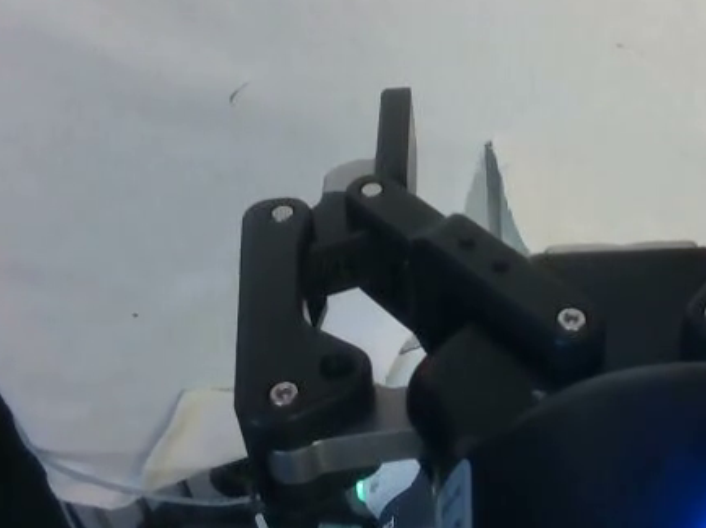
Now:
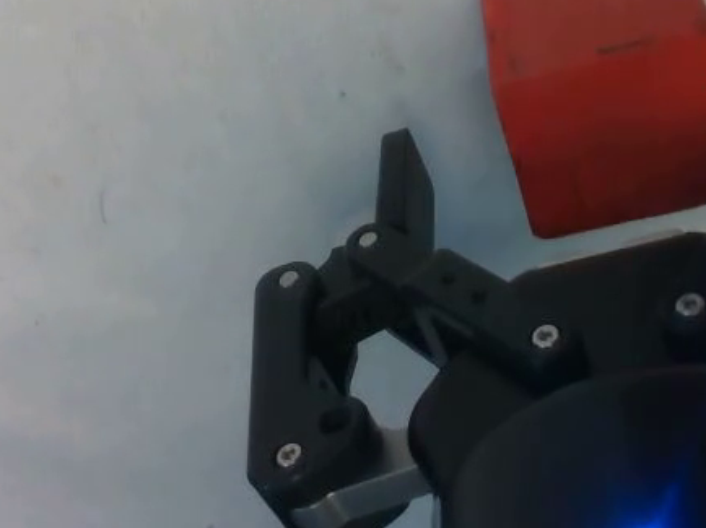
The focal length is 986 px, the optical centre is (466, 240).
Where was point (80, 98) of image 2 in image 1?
out of view
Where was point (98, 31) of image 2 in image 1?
out of view
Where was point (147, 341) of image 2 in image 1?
out of view
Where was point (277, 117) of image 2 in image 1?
out of view
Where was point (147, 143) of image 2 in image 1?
out of view
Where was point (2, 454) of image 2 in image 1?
out of view
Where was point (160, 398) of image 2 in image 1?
out of view
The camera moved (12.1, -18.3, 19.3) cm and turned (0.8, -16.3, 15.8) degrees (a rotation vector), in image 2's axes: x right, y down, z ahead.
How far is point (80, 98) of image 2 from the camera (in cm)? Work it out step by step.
Match in image 1: out of view, so can't triangulate
Estimated depth ≈ 26.7 cm
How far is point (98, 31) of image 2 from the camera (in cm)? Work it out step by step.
Match in image 1: out of view, so can't triangulate
Estimated depth ≈ 25.4 cm
